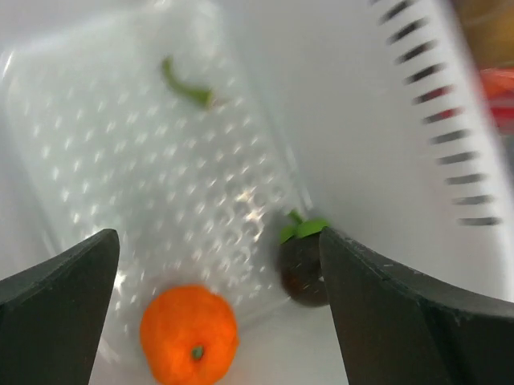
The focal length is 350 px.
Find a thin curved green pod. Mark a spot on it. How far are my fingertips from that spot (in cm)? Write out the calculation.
Where the fingertips would meet: at (217, 236), depth ~ 14.9 cm
Thin curved green pod: at (185, 88), depth ~ 29.5 cm
Forward = object depth - fingertip depth = 29.5 - 14.9 = 14.6 cm
Right of the fingertips ~ -3.0 cm
Down from the fingertips ~ -10.8 cm
Total distance = sqrt(forward**2 + right**2 + down**2) = sqrt(14.6**2 + (-3.0)**2 + (-10.8)**2) = 18.4 cm
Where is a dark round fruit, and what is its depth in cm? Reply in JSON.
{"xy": [303, 271], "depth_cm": 24.9}
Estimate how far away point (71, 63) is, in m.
0.279
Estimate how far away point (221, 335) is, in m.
0.238
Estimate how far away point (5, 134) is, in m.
0.268
